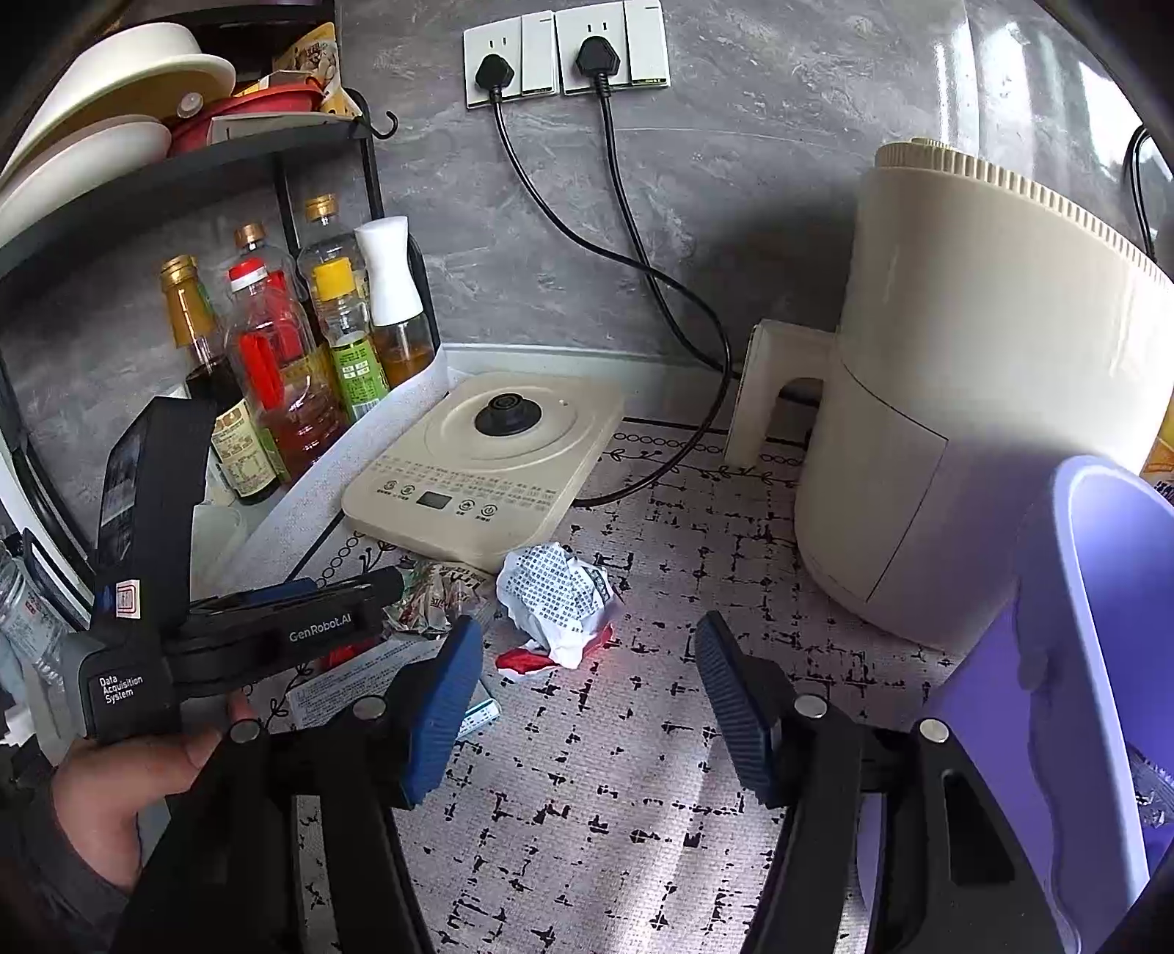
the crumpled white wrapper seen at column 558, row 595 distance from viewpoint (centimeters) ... 20.4
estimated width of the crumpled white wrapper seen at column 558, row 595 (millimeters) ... 59
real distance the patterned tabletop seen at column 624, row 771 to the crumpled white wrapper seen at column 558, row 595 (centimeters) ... 9.2
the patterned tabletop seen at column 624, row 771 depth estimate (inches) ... 7.3
